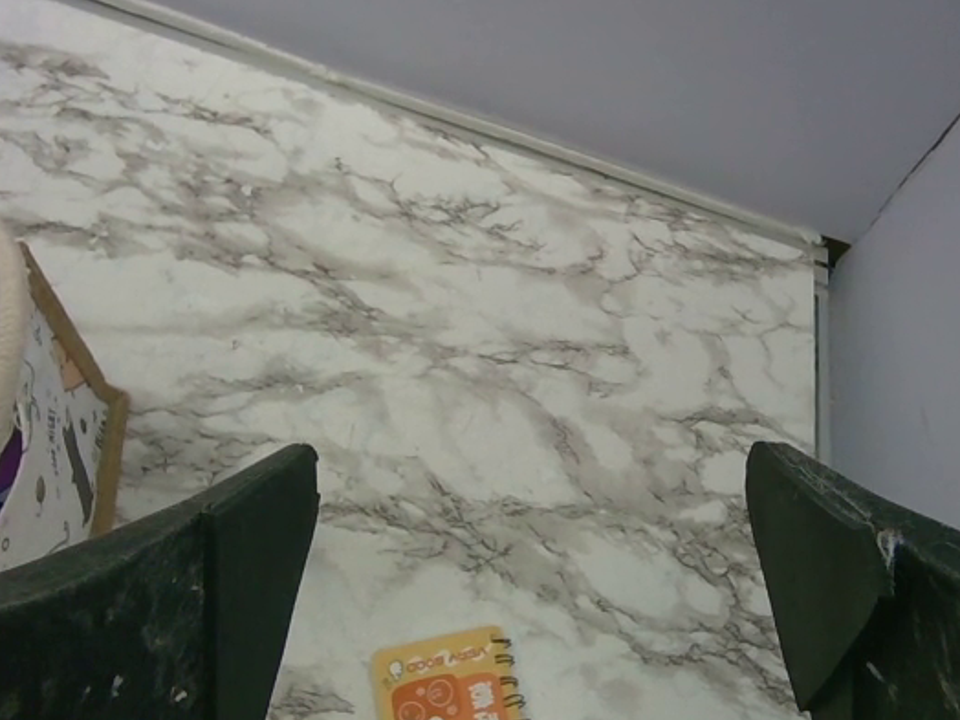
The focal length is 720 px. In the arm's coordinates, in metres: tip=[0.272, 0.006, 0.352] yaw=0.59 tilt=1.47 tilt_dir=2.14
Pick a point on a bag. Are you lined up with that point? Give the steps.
Bag: pixel (52, 418)
Going straight down, the gripper lands at: (414, 703)
Offset right in the image ≈ -0.197 m
Offset up in the image ≈ 0.109 m
Image right, in the arm's axes = (cos(yaw), sin(yaw)) = (cos(0.59), sin(0.59)) = (0.831, 0.556)
Image up, in the arm's axes = (-sin(yaw), cos(yaw)) = (-0.556, 0.831)
Move = offset right × image right + offset up × image up = -0.197 × (0.831, 0.556) + 0.109 × (-0.556, 0.831) = (-0.224, -0.019) m
Goal = tip + move = (0.272, 0.006) + (-0.224, -0.019) = (0.048, -0.013) m
Distance to move = √((-0.224)² + (-0.019)²) = 0.225 m
Lined up (within 0.02 m)? 0.225 ≥ 0.02, so no
